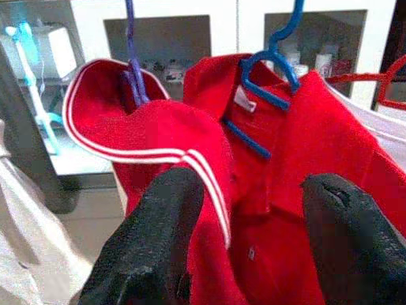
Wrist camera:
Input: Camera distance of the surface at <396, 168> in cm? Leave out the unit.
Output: 20
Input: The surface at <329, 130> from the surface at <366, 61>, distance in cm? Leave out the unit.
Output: 66
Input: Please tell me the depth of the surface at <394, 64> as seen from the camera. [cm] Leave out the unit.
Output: 28
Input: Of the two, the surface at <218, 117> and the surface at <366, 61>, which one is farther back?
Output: surface at <366, 61>
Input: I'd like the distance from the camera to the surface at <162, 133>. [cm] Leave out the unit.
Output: 19
